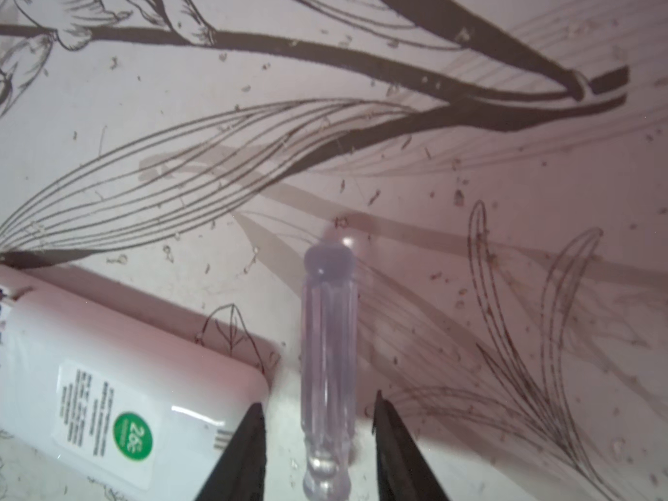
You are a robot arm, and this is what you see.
Does nudging the screwdriver located at (331, 298) toward the right edge of the picture mean closing in on the green sticker located at (129, 430) sideways? Answer: no
Working leftmost-first in the camera view, which should be grasped before the other, the screwdriver located at (331, 298) or the green sticker located at (129, 430)? Answer: the green sticker
Working up from the photo's lower edge, would the green sticker located at (129, 430) be met later than the screwdriver located at (331, 298)? Answer: no
